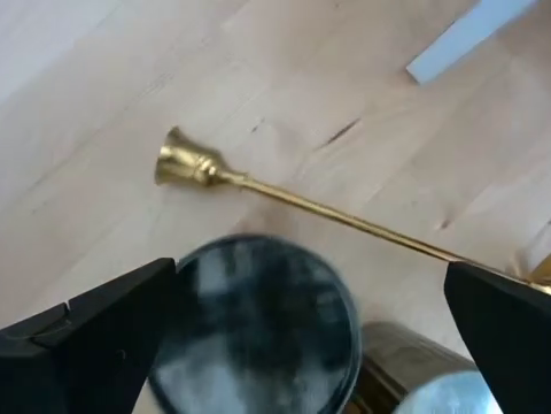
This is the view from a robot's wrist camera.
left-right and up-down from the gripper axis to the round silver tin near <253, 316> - left: 1.8 cm and down: 2.8 cm
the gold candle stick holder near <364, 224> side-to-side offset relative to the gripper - right: 4.5 cm
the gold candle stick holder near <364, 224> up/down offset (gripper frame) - down: 3.1 cm
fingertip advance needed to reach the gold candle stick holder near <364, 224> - 11.6 cm
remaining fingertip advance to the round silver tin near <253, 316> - 1.8 cm
